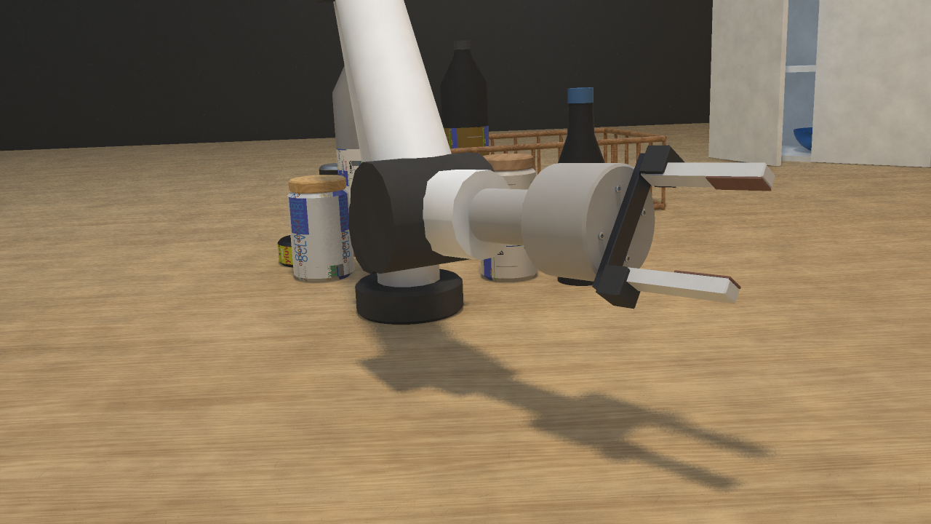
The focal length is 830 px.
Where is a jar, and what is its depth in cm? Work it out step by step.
Pixel: (320, 228)
Edges: (316, 176), (324, 281)
Size in the image = sqrt((324 - 316)^2 + (281 - 176)^2) = 105 px
Actual size: about 13.3 cm
Distance from the camera = focal length * actual size / size in the image = 830 * 13.3 / 105 = 105.1 cm
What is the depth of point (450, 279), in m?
0.906
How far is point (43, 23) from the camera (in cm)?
347.2
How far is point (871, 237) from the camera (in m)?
1.196
